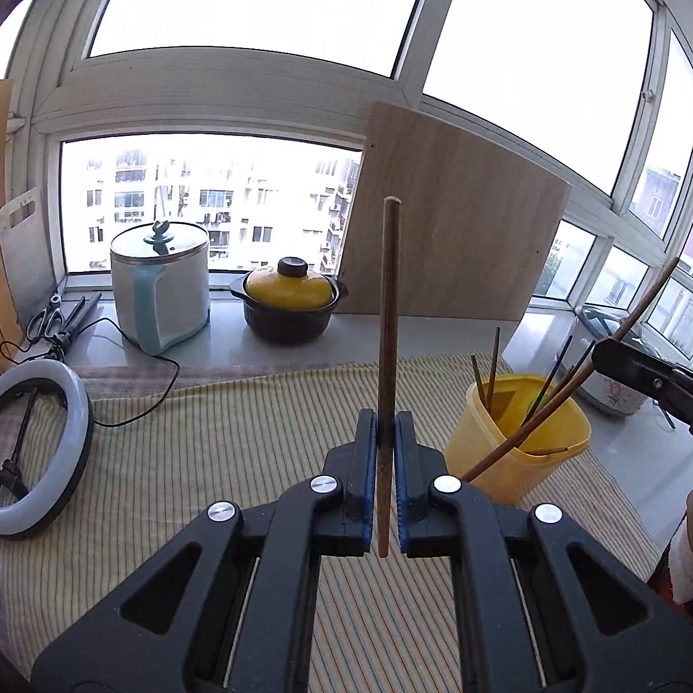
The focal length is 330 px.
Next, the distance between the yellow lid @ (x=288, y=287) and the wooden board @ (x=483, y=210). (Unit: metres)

0.437 m

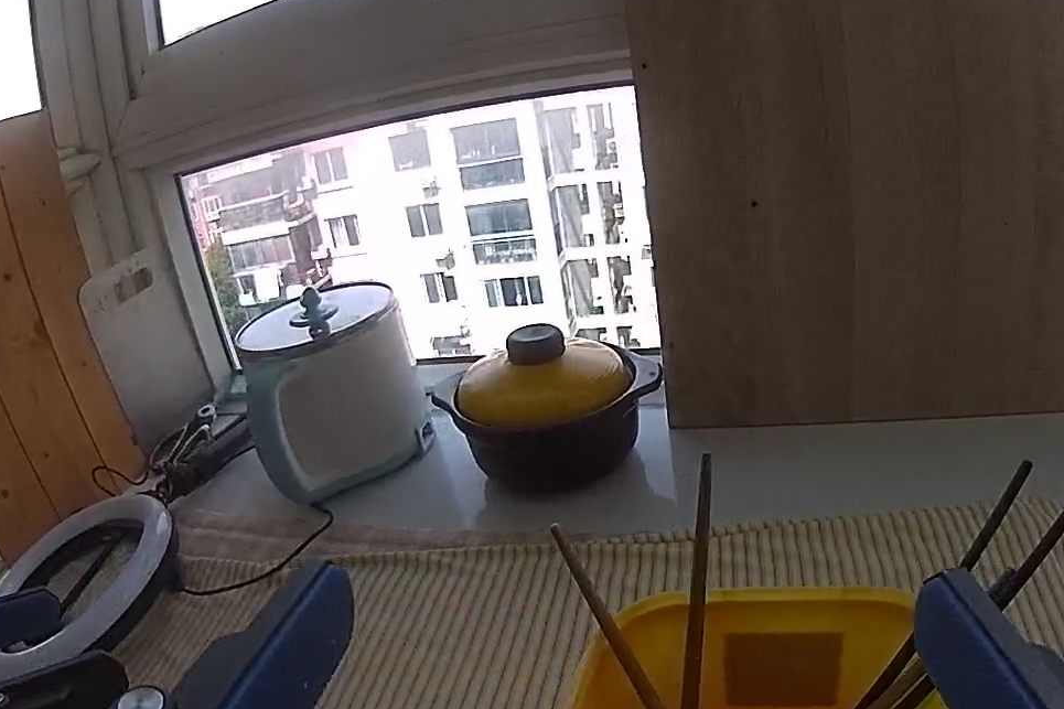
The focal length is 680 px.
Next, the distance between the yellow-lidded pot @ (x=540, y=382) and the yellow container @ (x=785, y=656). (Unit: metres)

0.333 m

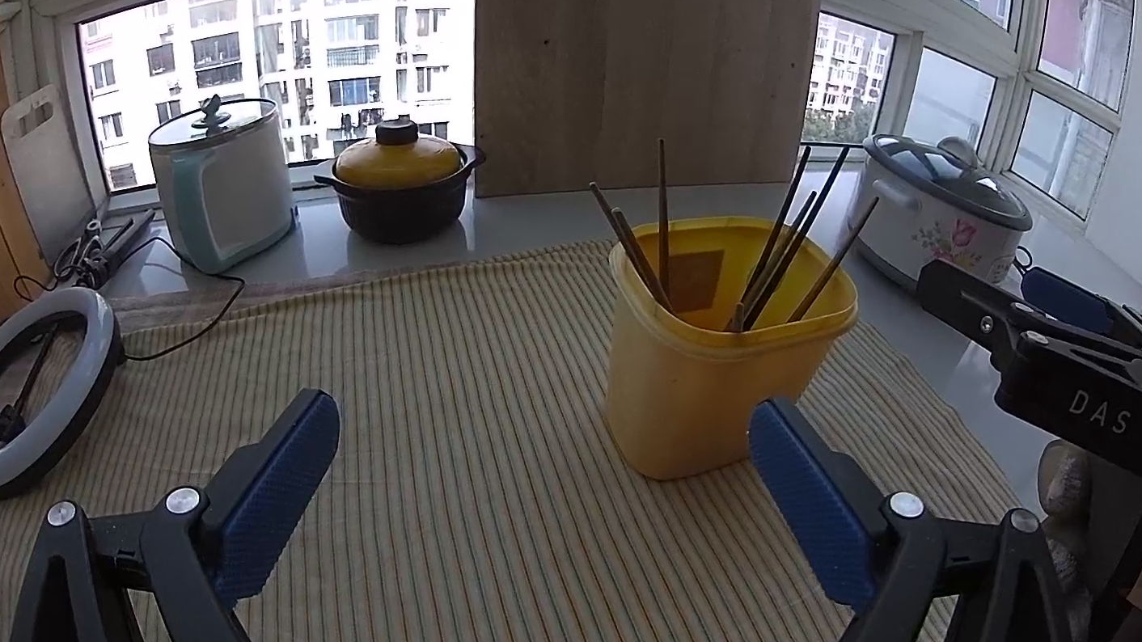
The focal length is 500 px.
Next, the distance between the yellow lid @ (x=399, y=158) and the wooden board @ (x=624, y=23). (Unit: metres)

0.339 m

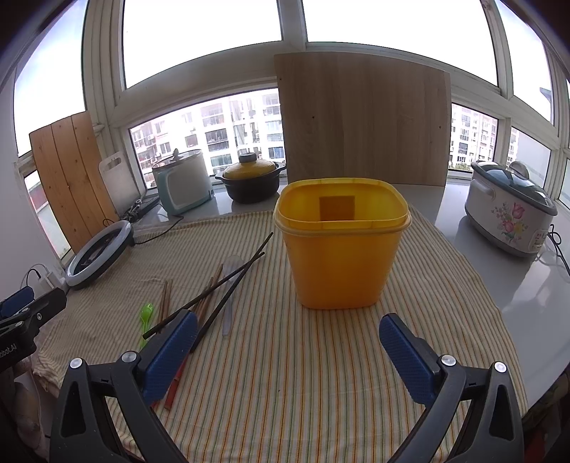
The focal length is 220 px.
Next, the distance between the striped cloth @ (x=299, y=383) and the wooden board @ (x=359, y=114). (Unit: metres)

0.636 m

